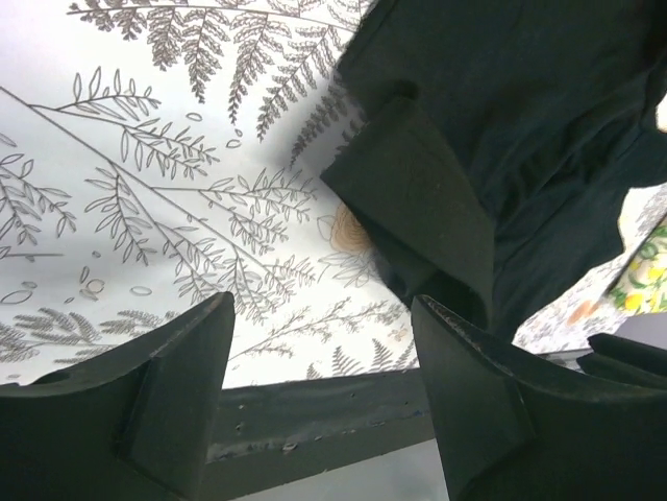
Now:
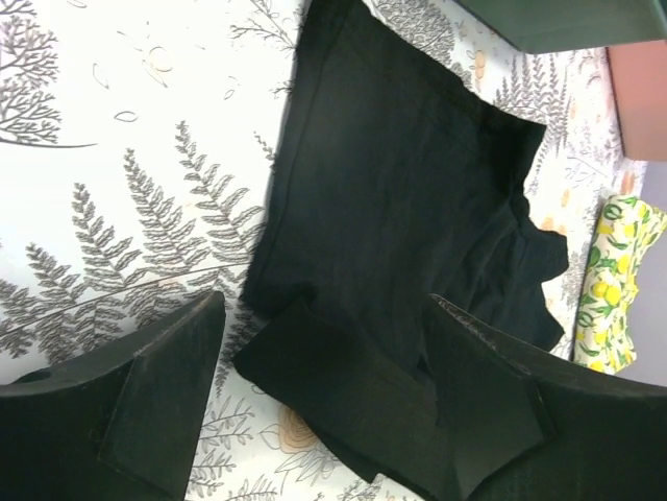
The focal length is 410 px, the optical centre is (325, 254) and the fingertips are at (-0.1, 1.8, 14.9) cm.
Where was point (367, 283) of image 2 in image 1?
[462, 105]
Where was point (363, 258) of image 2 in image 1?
[468, 76]
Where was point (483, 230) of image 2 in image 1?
[603, 99]
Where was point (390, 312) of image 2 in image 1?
[474, 146]
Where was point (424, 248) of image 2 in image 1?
[533, 95]
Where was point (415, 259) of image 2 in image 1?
[519, 102]
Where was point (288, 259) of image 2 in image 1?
[396, 40]
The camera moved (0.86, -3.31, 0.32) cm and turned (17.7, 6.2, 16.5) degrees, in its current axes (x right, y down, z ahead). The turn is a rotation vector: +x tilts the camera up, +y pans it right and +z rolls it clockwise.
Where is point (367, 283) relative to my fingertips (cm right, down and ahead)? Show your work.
Match in image 1: (462, 105)
Lens distortion: small
Without the rotation = (462, 105) rotated by (-17.7, -6.2, -16.5) degrees = (381, 215)
Disparity in y = 215 - 283 = -68 px
Pixels from centre = 215 - 254 = -39 px
Depth = (focal length * move down - pixels from centre * move ahead) / disparity = (410 * (-3.31) - (-39) * 0.32) / (-68) = (-1357.1 - (-12.48)) / (-68) = -1344.62 / (-68) = 19.8 cm
Right of the camera = (x - centre x) * depth / focal length = (367 - 325) * 19.8 / 410 = 2.0 cm
Down from the camera = (y - centre y) * depth / focal length = (283 - 254) * 19.8 / 410 = 1.4 cm
From the fingertips = (right, down, depth) - fingertips = (2.0, 1.4, 19.8) - (-0.1, 1.8, 14.9) = (2.1, -0.4, 4.9) cm
Between the fingers? no
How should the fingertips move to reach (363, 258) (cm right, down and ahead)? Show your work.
Match in image 1: (468, 76)
Lens distortion: small
Without the rotation = (468, 76) rotated by (-17.7, -6.2, -16.5) degrees = (377, 191)
Disparity in y = 191 - 258 = -67 px
Pixels from centre = 191 - 254 = -63 px
Depth = (focal length * move down - pixels from centre * move ahead) / disparity = (410 * (-3.31) - (-63) * 0.32) / (-67) = (-1357.1 - (-20.16)) / (-67) = -1336.94 / (-67) = 20.0 cm
Right of the camera = (x - centre x) * depth / focal length = (363 - 325) * 20.0 / 410 = 1.9 cm
Down from the camera = (y - centre y) * depth / focal length = (258 - 254) * 20.0 / 410 = 0.2 cm
From the fingertips = (right, down, depth) - fingertips = (1.9, 0.2, 20.0) - (-0.1, 1.8, 14.9) = (2.0, -1.6, 5.1) cm
Between the fingers? no
